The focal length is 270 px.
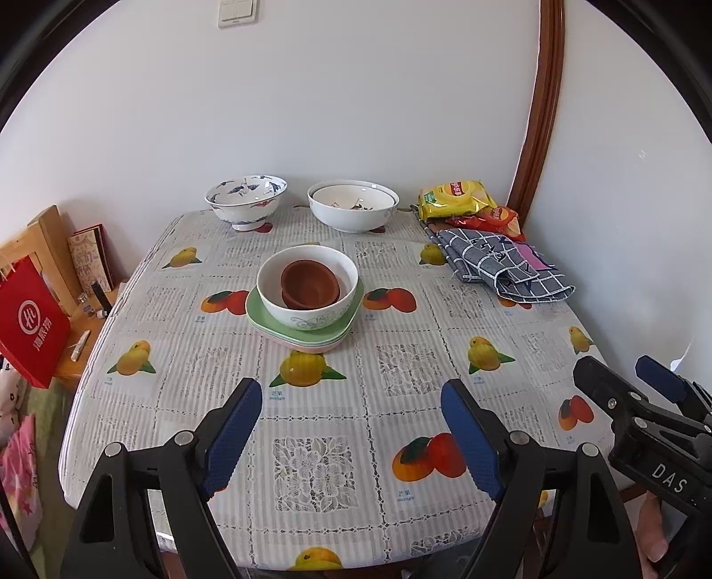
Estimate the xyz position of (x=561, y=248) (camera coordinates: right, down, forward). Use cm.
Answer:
(57.6, -16.8, 57.6)

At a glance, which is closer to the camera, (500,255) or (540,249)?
(500,255)

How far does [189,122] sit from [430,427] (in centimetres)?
77.0

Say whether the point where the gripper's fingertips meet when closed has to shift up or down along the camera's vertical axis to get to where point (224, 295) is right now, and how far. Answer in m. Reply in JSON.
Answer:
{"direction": "up", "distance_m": 0.057}

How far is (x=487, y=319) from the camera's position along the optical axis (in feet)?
1.33

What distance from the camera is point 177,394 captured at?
26.5cm

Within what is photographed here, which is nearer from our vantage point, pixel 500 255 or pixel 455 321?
pixel 455 321

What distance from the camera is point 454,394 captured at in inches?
4.13

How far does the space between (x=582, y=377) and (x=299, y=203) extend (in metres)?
0.68

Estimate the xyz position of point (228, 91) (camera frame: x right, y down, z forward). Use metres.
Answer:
(-0.283, -0.499, 0.429)

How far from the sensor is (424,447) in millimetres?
256

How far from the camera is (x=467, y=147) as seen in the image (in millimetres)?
602

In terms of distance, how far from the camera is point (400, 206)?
0.70m

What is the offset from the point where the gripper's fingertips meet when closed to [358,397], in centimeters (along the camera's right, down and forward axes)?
(0.8, 6.2, 16.5)

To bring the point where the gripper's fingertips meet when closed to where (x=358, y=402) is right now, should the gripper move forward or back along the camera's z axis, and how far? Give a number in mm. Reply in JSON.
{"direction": "forward", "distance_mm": 160}

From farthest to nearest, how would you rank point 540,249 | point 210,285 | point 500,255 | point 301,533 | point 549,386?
point 540,249
point 500,255
point 210,285
point 549,386
point 301,533

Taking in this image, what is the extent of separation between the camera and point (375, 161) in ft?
2.01

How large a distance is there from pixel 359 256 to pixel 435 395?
0.941ft

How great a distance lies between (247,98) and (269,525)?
748 millimetres

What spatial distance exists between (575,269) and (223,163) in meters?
0.93

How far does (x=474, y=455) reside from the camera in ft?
0.26

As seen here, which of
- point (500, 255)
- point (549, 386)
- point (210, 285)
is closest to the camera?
point (549, 386)

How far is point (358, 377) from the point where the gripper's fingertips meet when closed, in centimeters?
18.9

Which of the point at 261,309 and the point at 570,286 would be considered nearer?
the point at 261,309

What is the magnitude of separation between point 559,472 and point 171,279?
53.0 cm

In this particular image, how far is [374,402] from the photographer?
29.2 cm

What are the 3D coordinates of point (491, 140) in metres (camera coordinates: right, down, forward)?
(0.391, -0.475, 0.584)
